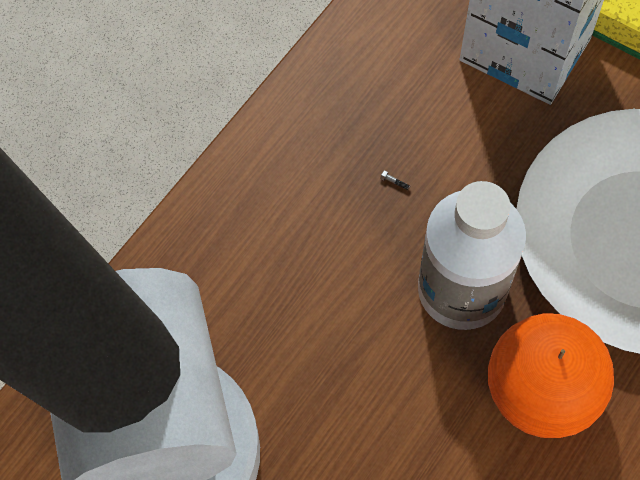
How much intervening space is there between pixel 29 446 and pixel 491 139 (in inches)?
14.42

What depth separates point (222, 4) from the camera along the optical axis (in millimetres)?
1694

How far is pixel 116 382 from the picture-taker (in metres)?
0.51

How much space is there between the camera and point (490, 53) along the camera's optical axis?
81.8 cm

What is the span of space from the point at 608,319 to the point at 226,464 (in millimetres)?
280

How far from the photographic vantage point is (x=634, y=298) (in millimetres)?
766

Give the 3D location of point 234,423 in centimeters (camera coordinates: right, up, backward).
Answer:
(-5.0, -10.8, -70.4)

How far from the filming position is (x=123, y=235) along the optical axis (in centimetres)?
154.6

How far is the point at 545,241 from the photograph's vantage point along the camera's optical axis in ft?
2.54

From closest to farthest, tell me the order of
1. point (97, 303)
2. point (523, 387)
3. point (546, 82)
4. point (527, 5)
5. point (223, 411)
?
point (97, 303)
point (223, 411)
point (523, 387)
point (527, 5)
point (546, 82)

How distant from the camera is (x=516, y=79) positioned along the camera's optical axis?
0.83m

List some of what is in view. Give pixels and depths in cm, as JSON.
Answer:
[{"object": "bottle", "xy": [470, 256], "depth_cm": 67.9}]

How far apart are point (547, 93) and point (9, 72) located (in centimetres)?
102.5

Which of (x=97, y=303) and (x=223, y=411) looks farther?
(x=223, y=411)

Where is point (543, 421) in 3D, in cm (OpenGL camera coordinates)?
(12.9, -10.5, -68.7)

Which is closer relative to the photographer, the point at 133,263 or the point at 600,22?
the point at 133,263

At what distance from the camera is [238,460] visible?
0.69 metres

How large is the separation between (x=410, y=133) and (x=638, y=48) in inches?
6.77
